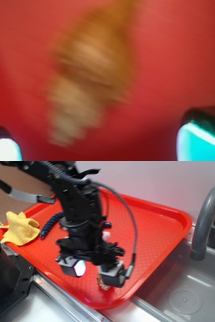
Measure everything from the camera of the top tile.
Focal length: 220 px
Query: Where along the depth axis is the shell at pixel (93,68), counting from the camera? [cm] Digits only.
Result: 7.5
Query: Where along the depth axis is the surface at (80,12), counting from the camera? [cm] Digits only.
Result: 10.3
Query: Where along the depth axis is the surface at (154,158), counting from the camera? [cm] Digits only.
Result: 10.3
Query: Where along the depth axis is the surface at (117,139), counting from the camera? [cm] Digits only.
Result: 11.1
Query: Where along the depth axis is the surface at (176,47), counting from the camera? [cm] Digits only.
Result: 10.4
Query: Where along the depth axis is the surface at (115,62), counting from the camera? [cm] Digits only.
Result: 7.7
